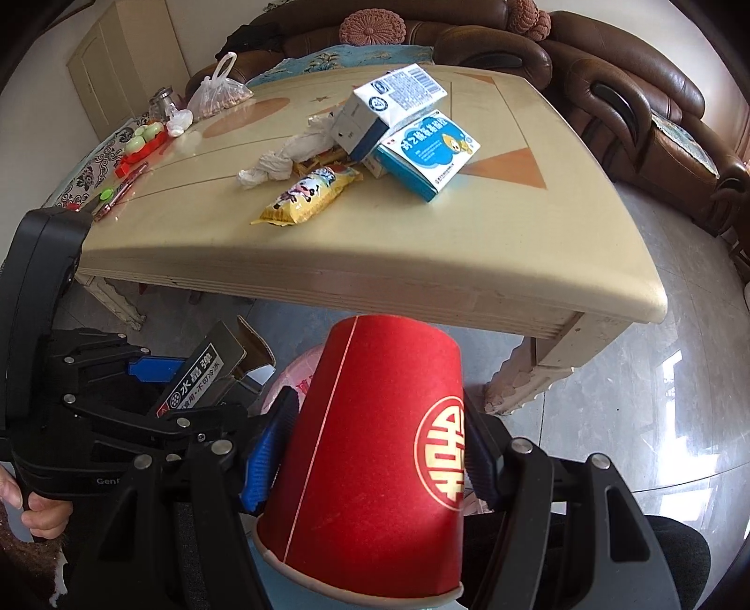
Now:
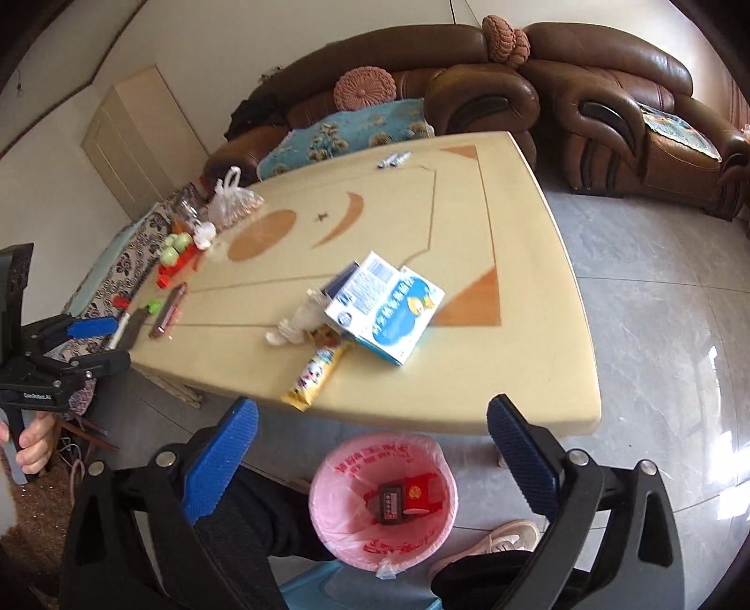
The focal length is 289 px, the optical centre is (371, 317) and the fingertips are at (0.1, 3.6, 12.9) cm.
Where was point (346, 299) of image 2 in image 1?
[381, 87]
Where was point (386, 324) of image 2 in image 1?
[417, 144]
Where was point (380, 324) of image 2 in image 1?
[411, 141]
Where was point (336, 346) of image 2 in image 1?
[341, 173]
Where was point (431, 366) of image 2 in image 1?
[470, 207]
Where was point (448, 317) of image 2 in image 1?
[483, 171]
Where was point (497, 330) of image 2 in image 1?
[543, 191]
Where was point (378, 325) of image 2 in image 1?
[408, 142]
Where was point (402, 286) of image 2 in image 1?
[435, 123]
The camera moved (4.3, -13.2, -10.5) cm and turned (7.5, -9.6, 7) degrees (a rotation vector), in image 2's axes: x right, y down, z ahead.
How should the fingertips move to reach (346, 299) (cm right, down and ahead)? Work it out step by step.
Same point in image 1: (381, 87)
Lens distortion: too large to triangulate
Depth by eye: about 29.0 cm
Right of the camera = (x - centre x) * depth / focal length = (346 - 371) * 29.0 / 289 = -2.5 cm
Down from the camera = (y - centre y) * depth / focal length = (299 - 317) * 29.0 / 289 = -1.8 cm
From the fingertips = (right, down, depth) - fingertips = (-2.5, -1.8, 29.0) - (0.1, 3.6, 12.9) = (-2.6, -5.4, 16.1) cm
Between the fingers? no
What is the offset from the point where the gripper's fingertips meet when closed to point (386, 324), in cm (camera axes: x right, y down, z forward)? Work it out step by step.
Same point in image 1: (417, 144)
Lens distortion: too large to triangulate
Depth by eye: about 32.9 cm
Right of the camera = (x - centre x) * depth / focal length = (386 - 371) * 32.9 / 289 = 1.7 cm
Down from the camera = (y - centre y) * depth / focal length = (324 - 317) * 32.9 / 289 = 0.8 cm
From the fingertips = (right, down, depth) - fingertips = (1.7, 0.8, 32.9) - (0.1, 3.6, 12.9) = (1.6, -2.8, 20.0) cm
Between the fingers? no
